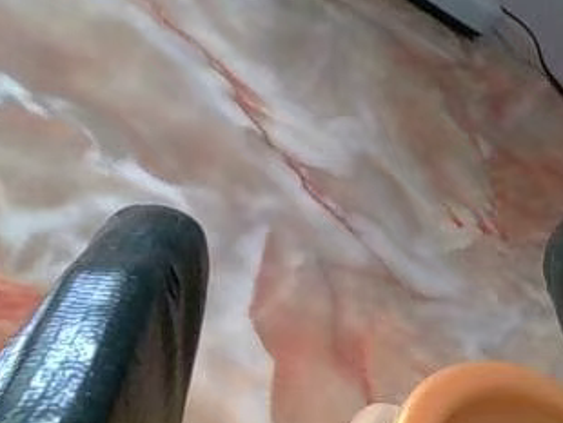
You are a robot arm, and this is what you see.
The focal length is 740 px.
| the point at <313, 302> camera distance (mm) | 287 |
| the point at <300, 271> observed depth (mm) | 297 |
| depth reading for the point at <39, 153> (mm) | 263 |
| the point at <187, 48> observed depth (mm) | 380 |
